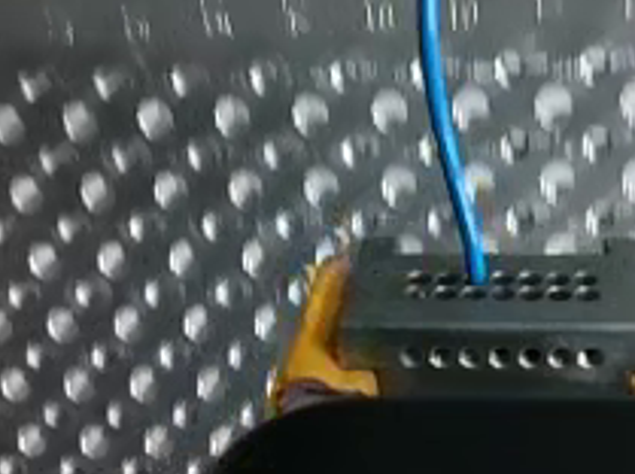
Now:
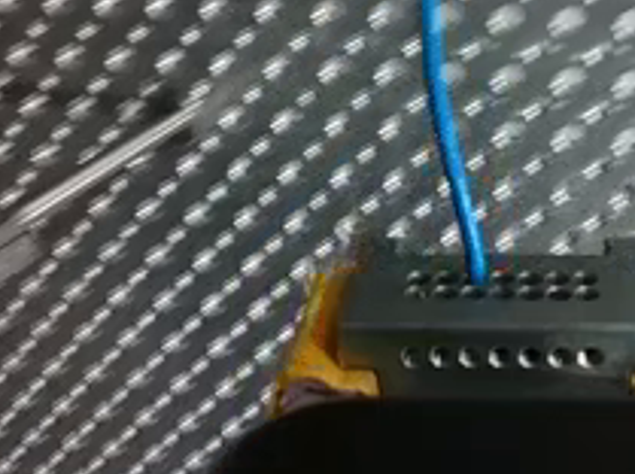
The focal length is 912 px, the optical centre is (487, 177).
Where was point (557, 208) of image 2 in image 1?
[158, 459]
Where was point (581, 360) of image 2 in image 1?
moved
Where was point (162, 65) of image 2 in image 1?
out of view
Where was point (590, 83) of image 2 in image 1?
[160, 327]
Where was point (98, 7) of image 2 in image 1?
out of view
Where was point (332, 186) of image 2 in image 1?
out of view
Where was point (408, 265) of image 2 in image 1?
on the gripper
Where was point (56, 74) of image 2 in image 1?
out of view
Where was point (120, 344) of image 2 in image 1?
out of view
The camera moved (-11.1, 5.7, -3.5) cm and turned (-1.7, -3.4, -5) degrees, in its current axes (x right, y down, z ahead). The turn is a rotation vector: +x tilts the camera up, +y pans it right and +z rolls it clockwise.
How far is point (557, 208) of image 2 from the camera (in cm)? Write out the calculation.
Match in image 1: (158, 459)
Lens distortion: small
Without the rotation = (158, 459) rotated by (1.7, 3.4, 5) degrees = (199, 398)
Disparity in x = 199 − 557 = -358 px
Pixels from centre = 199 − 487 = -288 px
Depth = (focal length × move right − pixels from centre × move ahead) / disparity = (912 × (-11.1) − (-288) × (-3.5)) / (-358) = (-10123.2 − 1008) / (-358) = -11131.2 / (-358) = 31.1 cm
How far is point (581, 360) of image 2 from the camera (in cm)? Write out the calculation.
Match in image 1: it moved, so can't triangulate
Depth ≈ 11.2 cm
